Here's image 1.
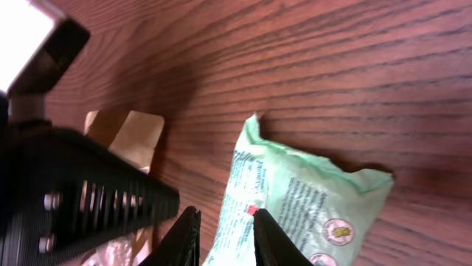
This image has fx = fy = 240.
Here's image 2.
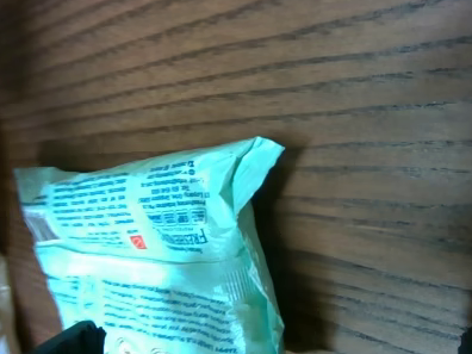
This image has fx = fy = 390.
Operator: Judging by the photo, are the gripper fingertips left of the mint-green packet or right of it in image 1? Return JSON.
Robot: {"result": "left"}
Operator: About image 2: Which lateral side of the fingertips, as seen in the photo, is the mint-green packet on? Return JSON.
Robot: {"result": "left"}
